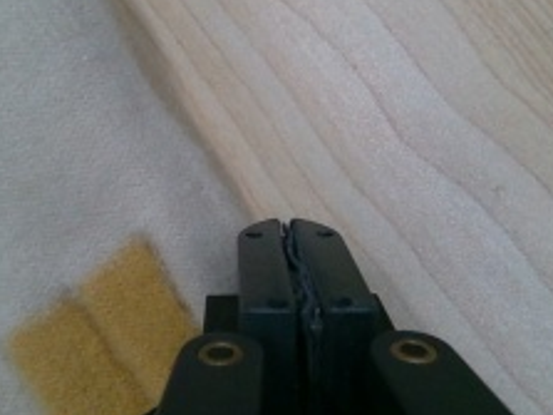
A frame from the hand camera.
Q1. Along the viewing direction, how far away is the surface at (286, 135)?
Options: 0.125 meters | 0.057 meters
A1. 0.125 meters

Q2. From the camera's point of view, is the surface at (469, 383) or the surface at (504, 65) farther away?
Options: the surface at (504, 65) | the surface at (469, 383)
A2. the surface at (504, 65)

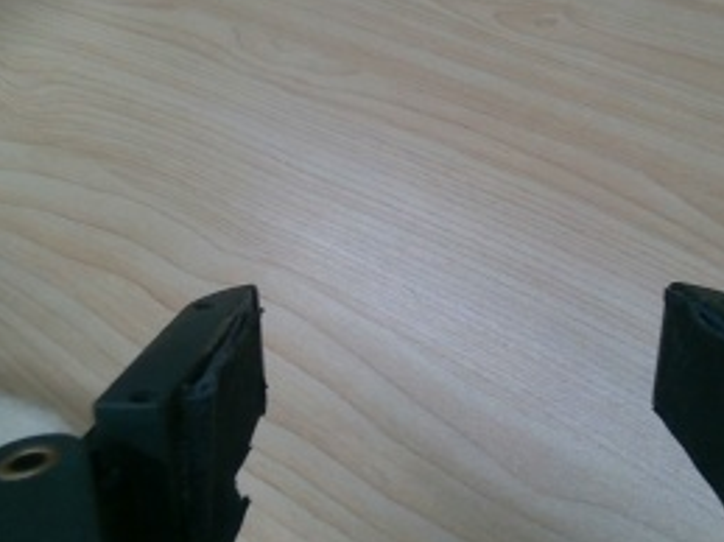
Q3. Along the viewing direction, how far away is the surface at (82, 238)?
Options: 0.344 meters | 0.160 meters | 0.109 meters | 0.234 meters
A3. 0.234 meters

Q4. From the camera's point of view, is the surface at (624, 473) or the surface at (585, 283) farther away?
Options: the surface at (624, 473) | the surface at (585, 283)
A4. the surface at (585, 283)

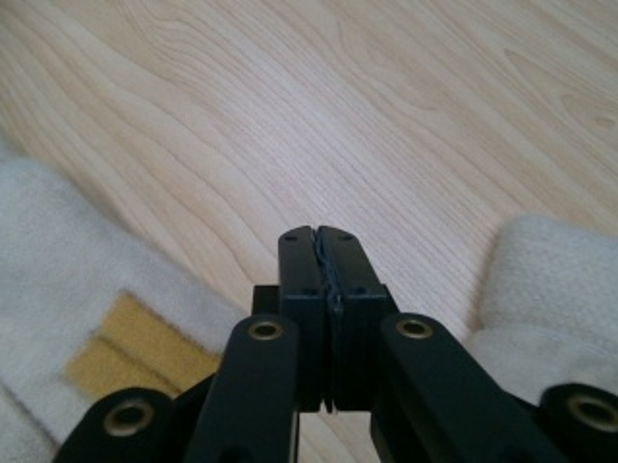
Q5. Along the viewing direction, how far away is the surface at (607, 363)?
Options: 0.293 meters | 0.500 meters | 0.852 meters | 0.172 meters
A5. 0.172 meters

Q6. From the camera's point of view, is the surface at (497, 182) or the surface at (358, 444) farther away?
Options: the surface at (358, 444) | the surface at (497, 182)
A6. the surface at (497, 182)

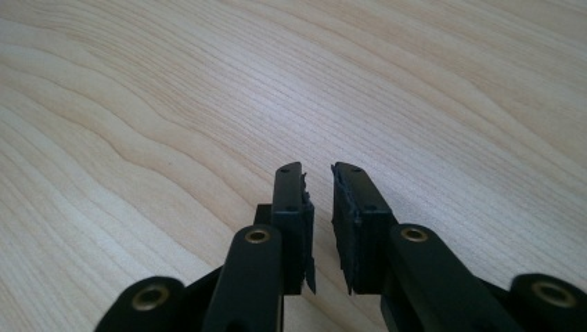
Q7. Along the viewing direction, how far away is the surface at (134, 29)?
Options: 0.177 meters | 0.121 meters
A7. 0.177 meters

Q8. From the camera's point of view, is the surface at (278, 246) or the surface at (399, 58) farther away?
Options: the surface at (399, 58) | the surface at (278, 246)
A8. the surface at (399, 58)

